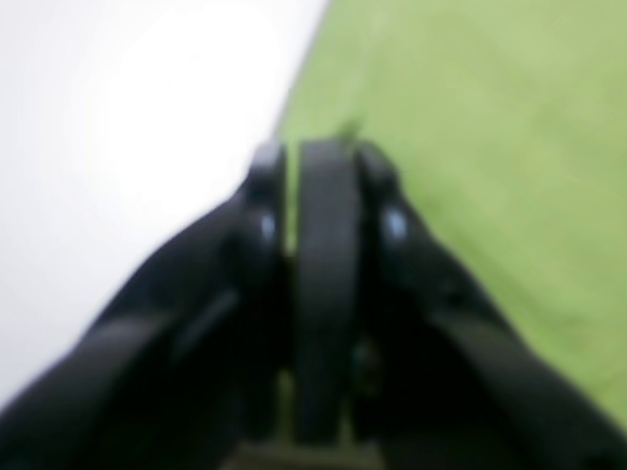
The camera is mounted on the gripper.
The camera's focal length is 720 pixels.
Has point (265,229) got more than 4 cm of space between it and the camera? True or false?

True.

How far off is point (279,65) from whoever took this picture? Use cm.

19.5 cm.

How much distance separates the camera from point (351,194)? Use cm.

10.5 cm.

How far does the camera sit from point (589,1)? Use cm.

23.2 cm.

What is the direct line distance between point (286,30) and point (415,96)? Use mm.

41 mm.

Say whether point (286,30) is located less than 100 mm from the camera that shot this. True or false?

False.

